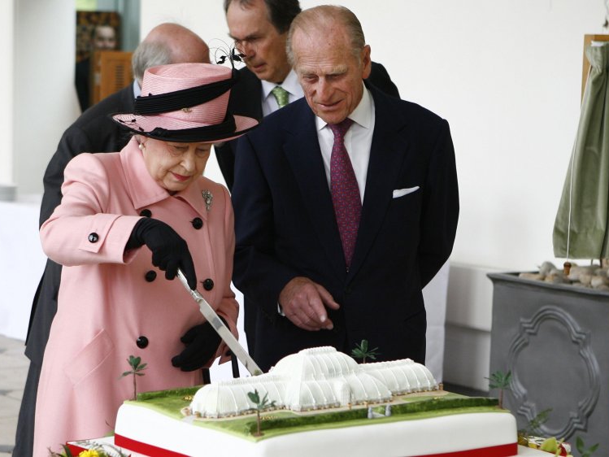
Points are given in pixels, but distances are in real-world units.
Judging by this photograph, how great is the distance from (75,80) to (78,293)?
32.7ft

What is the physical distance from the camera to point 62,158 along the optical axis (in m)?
3.40

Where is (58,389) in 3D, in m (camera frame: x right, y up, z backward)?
(-0.51, -0.33, -2.30)

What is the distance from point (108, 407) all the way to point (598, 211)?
6.77 ft

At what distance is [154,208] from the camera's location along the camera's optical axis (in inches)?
92.7

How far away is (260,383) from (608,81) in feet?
7.46

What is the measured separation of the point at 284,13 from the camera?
373 centimetres

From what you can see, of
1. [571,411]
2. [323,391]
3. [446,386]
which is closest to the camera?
[323,391]

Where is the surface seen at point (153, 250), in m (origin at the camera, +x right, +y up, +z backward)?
(-0.28, -0.04, -2.06)

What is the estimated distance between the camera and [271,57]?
3.74 metres

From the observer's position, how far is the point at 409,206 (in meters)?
2.96

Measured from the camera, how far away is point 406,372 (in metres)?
2.02

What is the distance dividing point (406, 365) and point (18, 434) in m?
1.81

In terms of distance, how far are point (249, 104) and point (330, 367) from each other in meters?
1.99

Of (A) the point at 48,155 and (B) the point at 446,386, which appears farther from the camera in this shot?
(A) the point at 48,155

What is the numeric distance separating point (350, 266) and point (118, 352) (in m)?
0.81

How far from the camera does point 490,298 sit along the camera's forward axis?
6.28 meters

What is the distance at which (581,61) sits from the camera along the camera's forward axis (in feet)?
19.6

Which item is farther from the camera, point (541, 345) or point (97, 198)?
point (541, 345)

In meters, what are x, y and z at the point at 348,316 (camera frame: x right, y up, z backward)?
(0.12, -0.23, -2.92)

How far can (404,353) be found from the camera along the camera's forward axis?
9.82ft

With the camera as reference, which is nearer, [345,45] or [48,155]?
[345,45]

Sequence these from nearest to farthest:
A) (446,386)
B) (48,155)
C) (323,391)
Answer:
(323,391), (446,386), (48,155)
